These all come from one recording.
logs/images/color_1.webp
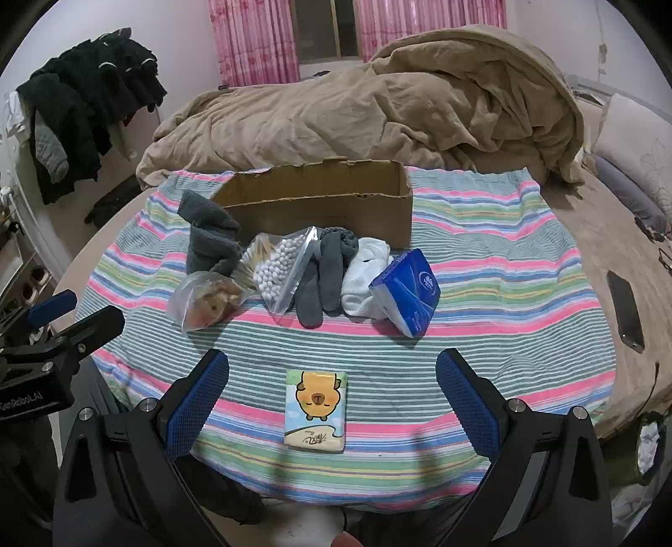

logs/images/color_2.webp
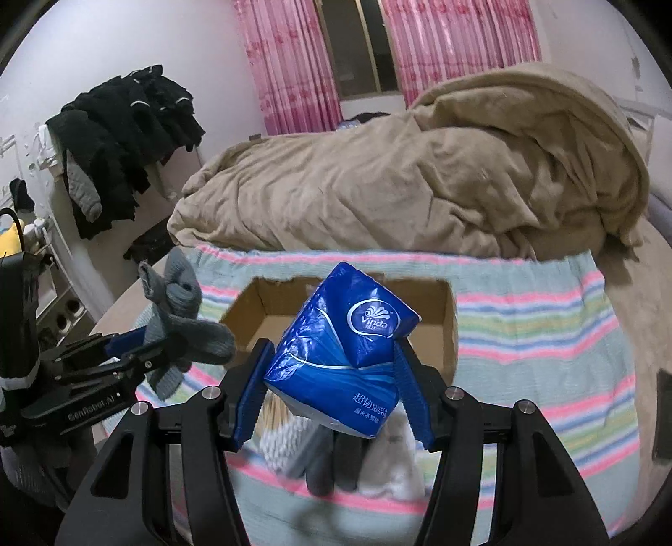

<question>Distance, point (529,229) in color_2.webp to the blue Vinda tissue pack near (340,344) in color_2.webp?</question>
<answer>I'd say 41.9 cm.</answer>
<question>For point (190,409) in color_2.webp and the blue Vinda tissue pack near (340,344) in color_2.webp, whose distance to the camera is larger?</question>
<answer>That would be the blue Vinda tissue pack near (340,344) in color_2.webp.</answer>
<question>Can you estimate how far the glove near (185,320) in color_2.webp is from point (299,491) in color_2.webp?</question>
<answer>It comes to 17.7 cm.</answer>
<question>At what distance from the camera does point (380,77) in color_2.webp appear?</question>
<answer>I'd say 210.5 cm.</answer>
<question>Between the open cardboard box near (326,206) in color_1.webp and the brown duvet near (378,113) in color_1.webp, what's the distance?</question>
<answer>~30.5 cm</answer>
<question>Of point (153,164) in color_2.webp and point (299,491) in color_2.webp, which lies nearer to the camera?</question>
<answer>point (299,491) in color_2.webp</answer>
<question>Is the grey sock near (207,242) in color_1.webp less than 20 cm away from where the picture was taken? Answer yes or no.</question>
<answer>No</answer>
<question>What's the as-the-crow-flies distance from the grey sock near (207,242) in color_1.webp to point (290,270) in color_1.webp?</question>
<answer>9.2 cm</answer>
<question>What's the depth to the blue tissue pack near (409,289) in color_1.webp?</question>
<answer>20.8 cm.</answer>
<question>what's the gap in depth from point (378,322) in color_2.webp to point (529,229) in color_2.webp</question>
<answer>Roughly 22.4 cm.</answer>
